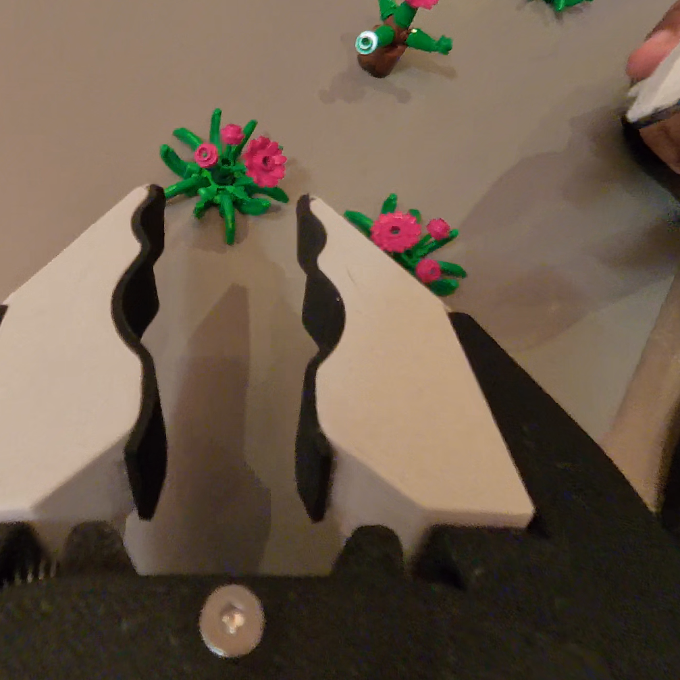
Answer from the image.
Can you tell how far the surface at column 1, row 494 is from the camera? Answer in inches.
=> 2.4 in.
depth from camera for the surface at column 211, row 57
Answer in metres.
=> 0.188 m.
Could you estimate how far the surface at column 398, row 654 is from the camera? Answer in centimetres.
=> 5.5 cm.
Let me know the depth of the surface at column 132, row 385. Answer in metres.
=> 0.077 m.
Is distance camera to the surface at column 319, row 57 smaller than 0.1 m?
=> No.
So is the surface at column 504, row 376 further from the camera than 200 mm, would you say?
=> No.
